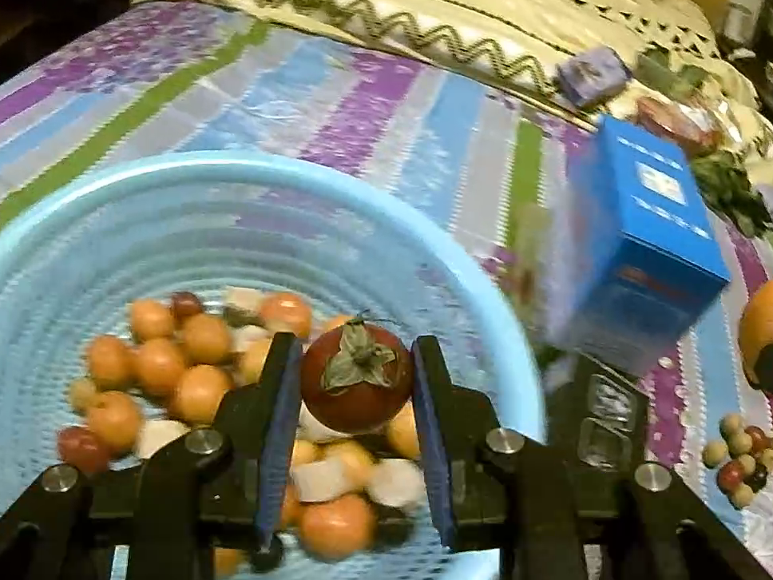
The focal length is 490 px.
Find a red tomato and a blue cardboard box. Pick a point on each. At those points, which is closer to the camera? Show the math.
Red tomato: pixel (356, 371), depth ≈ 11.3 cm
Blue cardboard box: pixel (636, 260), depth ≈ 24.2 cm
Comparison: 11.3 < 24.2
Closer to the camera: red tomato
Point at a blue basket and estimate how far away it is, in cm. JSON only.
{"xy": [210, 220], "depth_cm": 36.6}
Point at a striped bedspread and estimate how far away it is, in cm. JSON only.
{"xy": [170, 76], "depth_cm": 60.9}
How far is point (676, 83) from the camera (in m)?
0.789
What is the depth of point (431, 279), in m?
0.333
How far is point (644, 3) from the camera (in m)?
1.148
